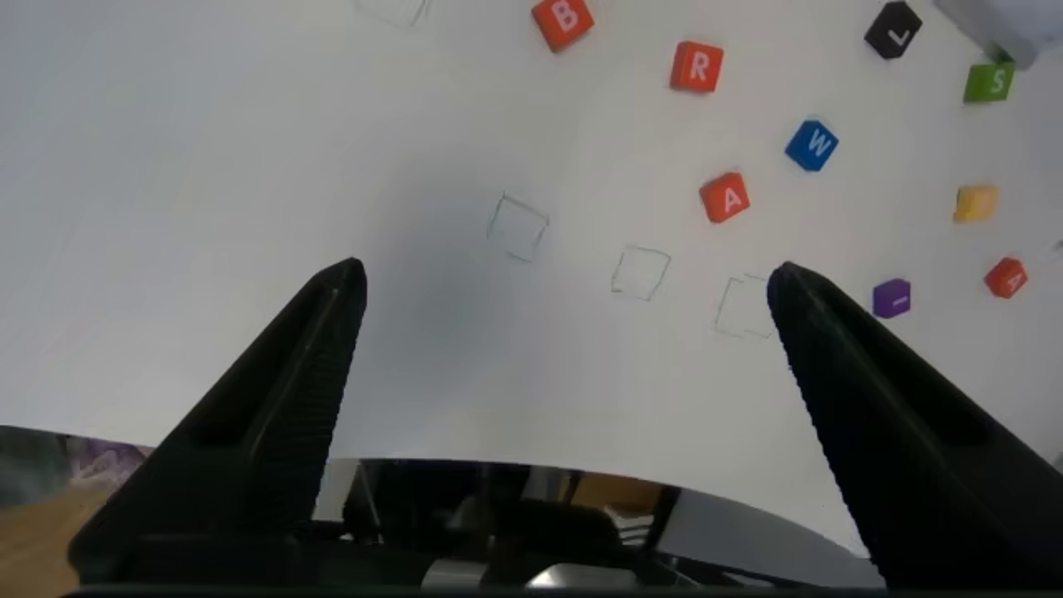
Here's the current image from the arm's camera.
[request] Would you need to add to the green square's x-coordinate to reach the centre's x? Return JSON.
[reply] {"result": "no"}
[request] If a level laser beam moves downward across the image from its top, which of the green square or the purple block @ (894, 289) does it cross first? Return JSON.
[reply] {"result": "the green square"}
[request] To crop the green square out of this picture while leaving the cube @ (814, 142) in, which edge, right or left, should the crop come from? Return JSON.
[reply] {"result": "right"}
